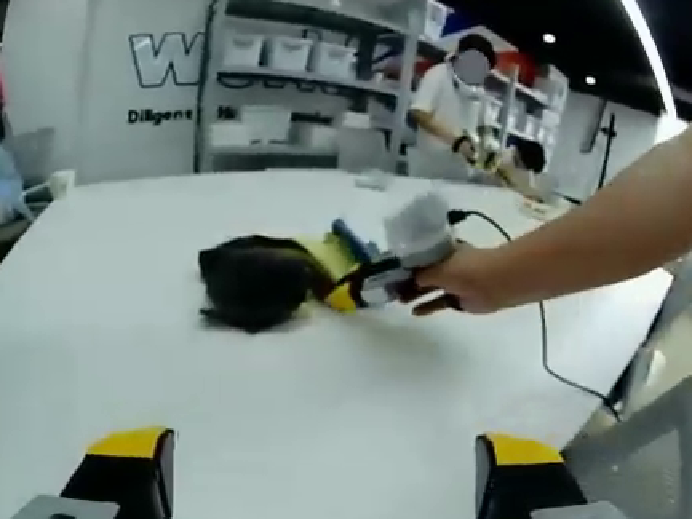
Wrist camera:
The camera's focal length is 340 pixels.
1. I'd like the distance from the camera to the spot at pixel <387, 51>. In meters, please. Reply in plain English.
From the viewpoint of this photo, the spot at pixel <387, 51> is 2.907 m away.
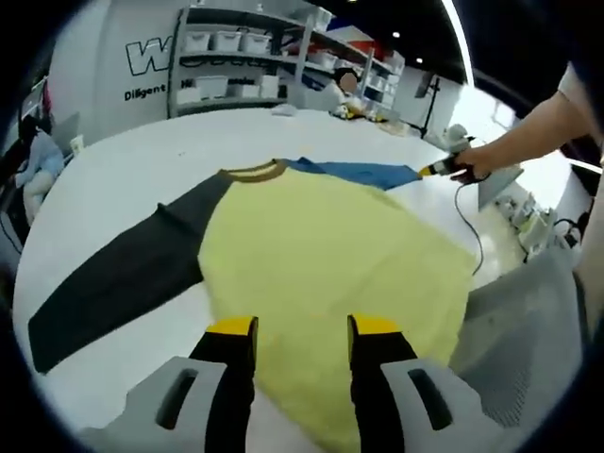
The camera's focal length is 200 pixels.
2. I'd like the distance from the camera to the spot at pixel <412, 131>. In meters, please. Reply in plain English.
From the viewpoint of this photo, the spot at pixel <412, 131> is 1.634 m away.
